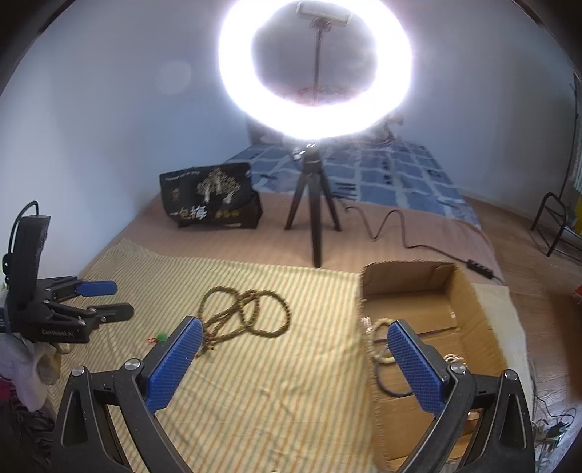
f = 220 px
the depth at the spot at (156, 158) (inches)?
23
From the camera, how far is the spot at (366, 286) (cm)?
31
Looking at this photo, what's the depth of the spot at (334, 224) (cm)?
46
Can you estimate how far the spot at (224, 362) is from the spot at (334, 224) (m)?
0.34
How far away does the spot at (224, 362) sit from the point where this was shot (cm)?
26
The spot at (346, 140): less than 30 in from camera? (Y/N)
N.
